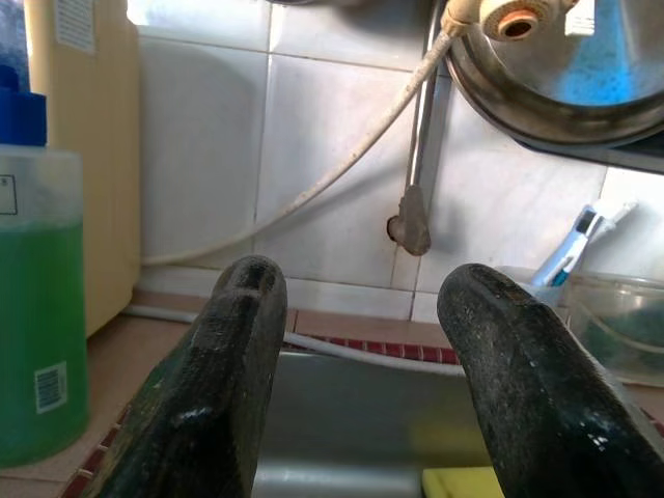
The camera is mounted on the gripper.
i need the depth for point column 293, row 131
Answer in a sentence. Point column 293, row 131 is at a depth of 43.1cm.
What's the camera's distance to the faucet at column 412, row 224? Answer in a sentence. The camera is separated from the faucet at column 412, row 224 by 38.8cm.
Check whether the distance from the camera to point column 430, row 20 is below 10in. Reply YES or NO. NO
